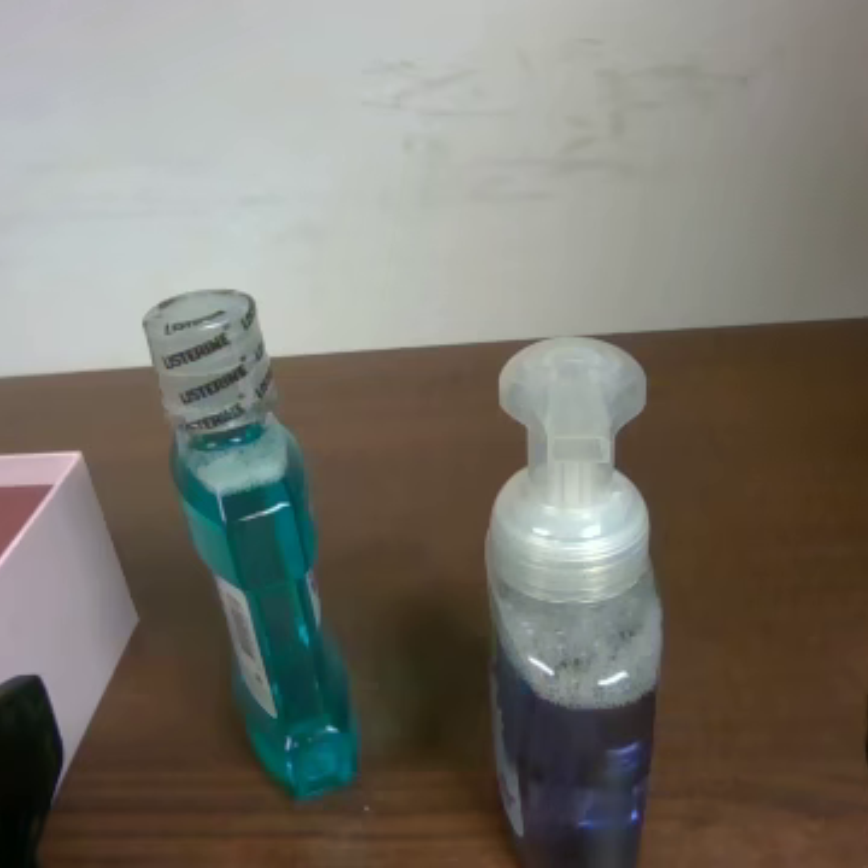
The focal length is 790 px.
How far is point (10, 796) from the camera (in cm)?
8.4
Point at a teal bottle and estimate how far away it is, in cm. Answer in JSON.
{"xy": [247, 579], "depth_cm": 22.5}
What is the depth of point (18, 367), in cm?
63.8
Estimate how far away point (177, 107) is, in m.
0.540
